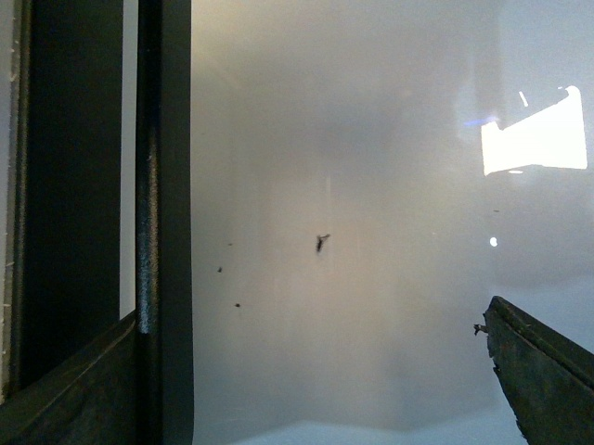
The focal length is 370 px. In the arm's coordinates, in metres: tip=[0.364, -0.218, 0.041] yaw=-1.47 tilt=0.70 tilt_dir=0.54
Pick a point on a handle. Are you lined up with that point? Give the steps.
Handle: at (148, 222)
Going straight down, the gripper lands at: (383, 283)
Error right in the image: about -0.033 m
Error up in the image: about 0.020 m
Image right, in the arm's axes = (cos(yaw), sin(yaw)) = (cos(-1.47), sin(-1.47)) = (0.101, -0.995)
Image up, in the arm's axes = (-sin(yaw), cos(yaw)) = (0.995, 0.101)
Move = error right * image right + error up * image up = -0.033 * (0.101, -0.995) + 0.020 * (0.995, 0.101) = (0.017, 0.035) m
Goal = tip + move = (0.364, -0.218) + (0.017, 0.035) = (0.381, -0.183) m
Length of the move = sqrt(0.017^2 + 0.035^2) = 0.039 m
Lined up (within 0.02 m)? 0.039 >= 0.02, so no
